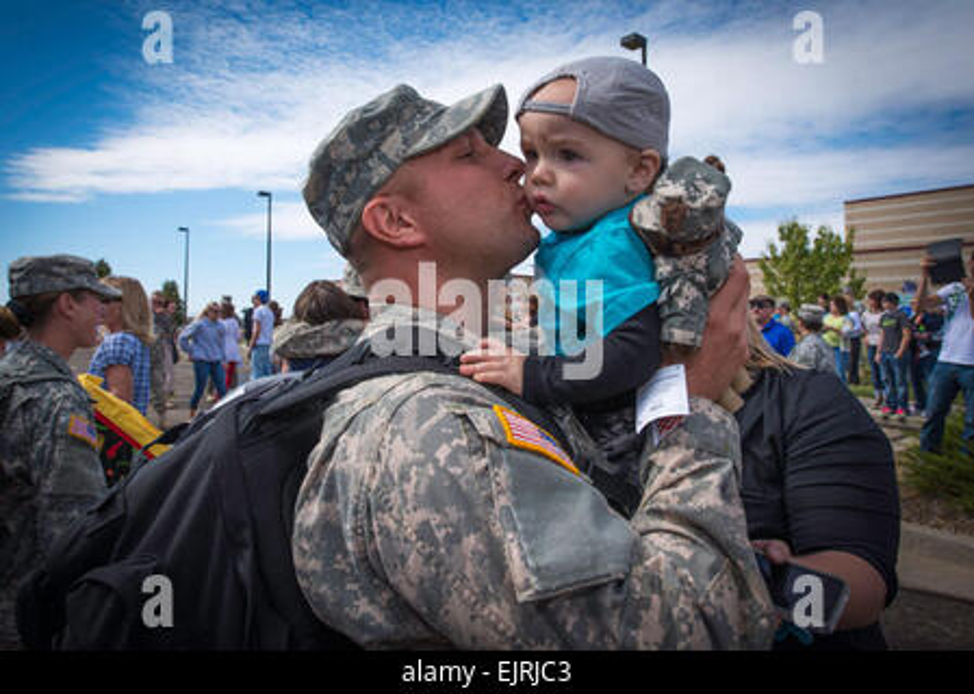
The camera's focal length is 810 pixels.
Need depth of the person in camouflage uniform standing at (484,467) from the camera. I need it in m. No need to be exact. Roughly 0.82 m.
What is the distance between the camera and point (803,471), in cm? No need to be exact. The camera is 116 cm from point (803,471).
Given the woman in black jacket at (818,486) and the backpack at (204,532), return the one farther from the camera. The woman in black jacket sits farther back.
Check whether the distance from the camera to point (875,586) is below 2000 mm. yep
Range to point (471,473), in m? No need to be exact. Somewhere near 0.81 m.
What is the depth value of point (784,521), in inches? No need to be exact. 46 in or so.
